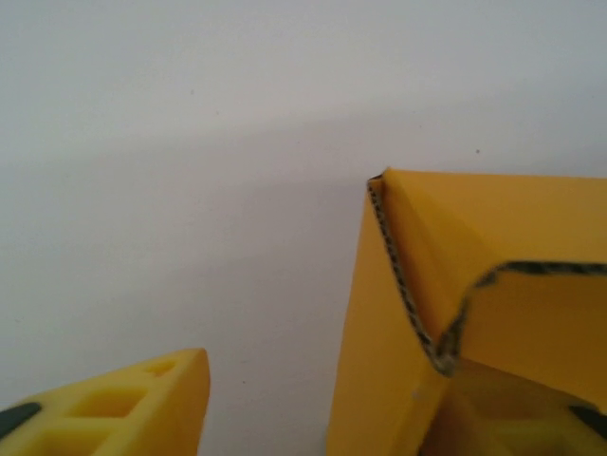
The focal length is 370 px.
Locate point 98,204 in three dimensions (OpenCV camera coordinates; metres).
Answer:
(-0.097, -0.011, 0.178)

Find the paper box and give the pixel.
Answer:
(398, 314)

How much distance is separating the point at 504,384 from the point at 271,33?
0.248 meters

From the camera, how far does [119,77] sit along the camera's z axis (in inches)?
8.88

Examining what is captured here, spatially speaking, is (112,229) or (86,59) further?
(86,59)

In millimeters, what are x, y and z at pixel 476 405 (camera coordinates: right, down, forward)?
(33, 33, 69)

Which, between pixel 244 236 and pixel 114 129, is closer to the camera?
pixel 244 236

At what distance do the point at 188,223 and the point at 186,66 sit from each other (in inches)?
4.60

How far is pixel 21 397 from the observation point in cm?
13.5

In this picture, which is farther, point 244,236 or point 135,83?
point 135,83

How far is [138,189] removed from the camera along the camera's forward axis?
0.599 feet

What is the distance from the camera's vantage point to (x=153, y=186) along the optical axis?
0.184 metres

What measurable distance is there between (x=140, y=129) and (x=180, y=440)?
17.3cm

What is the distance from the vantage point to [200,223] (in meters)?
0.173

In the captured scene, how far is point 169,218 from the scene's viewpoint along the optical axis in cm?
17.5

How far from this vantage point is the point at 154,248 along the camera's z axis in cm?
16.6

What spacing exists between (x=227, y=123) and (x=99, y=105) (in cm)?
7.6

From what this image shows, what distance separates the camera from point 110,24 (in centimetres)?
25.3
